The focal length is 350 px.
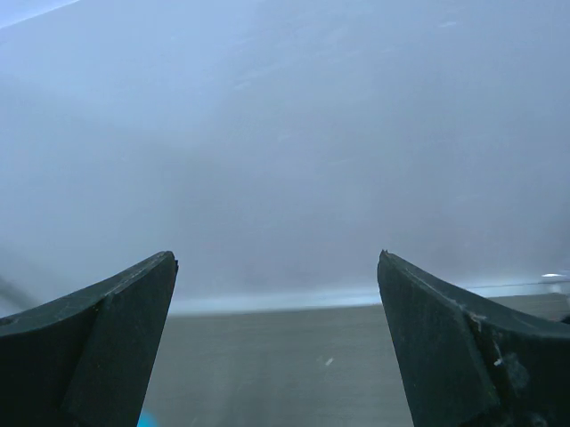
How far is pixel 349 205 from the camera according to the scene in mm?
514

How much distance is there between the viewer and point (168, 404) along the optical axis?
2.101 feet

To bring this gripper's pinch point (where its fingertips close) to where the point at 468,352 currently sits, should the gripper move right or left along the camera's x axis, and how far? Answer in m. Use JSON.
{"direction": "right", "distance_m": 0.045}

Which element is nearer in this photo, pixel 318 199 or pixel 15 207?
pixel 318 199

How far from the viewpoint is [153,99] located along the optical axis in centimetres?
42.0

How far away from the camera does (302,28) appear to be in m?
0.346

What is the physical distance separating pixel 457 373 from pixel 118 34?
0.425 meters

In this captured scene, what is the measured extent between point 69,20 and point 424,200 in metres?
0.480

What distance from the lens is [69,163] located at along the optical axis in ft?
1.669

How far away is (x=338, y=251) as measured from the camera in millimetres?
594

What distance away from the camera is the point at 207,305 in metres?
0.762

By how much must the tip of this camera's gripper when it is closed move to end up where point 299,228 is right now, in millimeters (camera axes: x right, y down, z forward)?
(33, -1, 412)

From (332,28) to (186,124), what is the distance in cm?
20.8

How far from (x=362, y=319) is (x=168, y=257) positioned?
1.834 feet

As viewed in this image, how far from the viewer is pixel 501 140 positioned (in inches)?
16.26

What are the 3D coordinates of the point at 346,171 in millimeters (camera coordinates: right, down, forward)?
(89, -62, 469)

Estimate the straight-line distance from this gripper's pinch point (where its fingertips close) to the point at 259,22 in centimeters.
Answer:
28.8

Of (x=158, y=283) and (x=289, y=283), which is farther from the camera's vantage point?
(x=289, y=283)

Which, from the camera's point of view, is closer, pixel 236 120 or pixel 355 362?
pixel 236 120

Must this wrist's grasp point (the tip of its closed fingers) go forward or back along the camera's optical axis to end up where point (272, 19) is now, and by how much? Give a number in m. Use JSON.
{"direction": "forward", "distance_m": 0.192}

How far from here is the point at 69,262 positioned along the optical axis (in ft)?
2.319

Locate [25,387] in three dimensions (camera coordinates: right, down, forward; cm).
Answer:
(-4.7, 3.1, 6.4)

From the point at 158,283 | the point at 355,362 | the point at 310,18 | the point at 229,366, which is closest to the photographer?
the point at 158,283

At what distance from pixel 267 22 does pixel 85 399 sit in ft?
1.164

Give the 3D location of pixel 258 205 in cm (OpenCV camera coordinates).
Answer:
(-3.3, -1.8, 53.3)

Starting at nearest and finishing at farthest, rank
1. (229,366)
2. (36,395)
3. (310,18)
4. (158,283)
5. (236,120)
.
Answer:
(36,395)
(158,283)
(310,18)
(236,120)
(229,366)

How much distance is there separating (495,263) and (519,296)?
0.074 m
